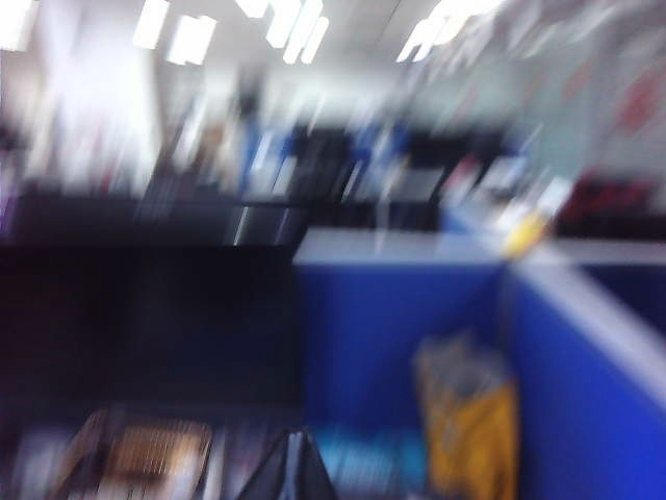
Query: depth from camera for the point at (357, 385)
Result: 98.7 cm
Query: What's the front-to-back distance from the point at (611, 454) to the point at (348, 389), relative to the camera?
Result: 35.8 cm
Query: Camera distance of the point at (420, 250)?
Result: 96.9 cm
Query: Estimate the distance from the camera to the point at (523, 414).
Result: 86.2 cm
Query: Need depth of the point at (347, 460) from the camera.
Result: 97.1 cm
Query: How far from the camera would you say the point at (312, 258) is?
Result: 92.6 cm
